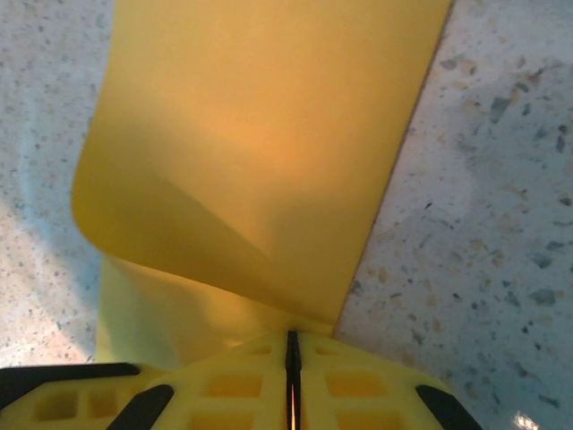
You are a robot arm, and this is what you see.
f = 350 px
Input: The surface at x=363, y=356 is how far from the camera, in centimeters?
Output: Approximately 7.3cm
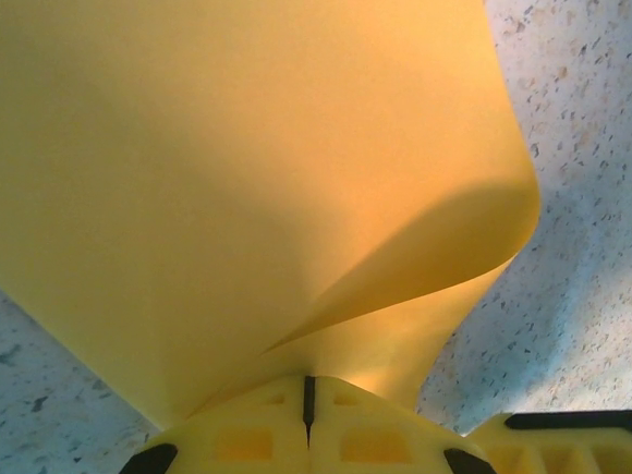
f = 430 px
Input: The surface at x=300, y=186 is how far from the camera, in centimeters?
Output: Approximately 7.6cm
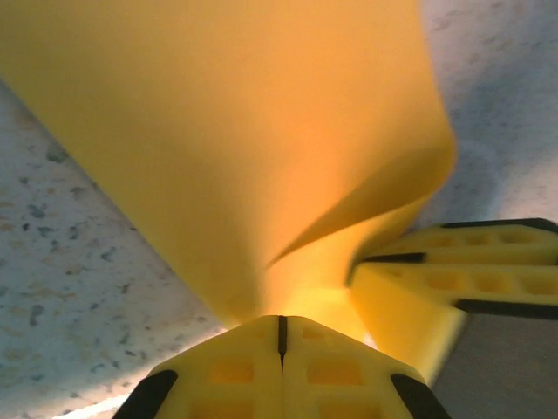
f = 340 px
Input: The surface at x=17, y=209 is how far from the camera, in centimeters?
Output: Approximately 6.1cm
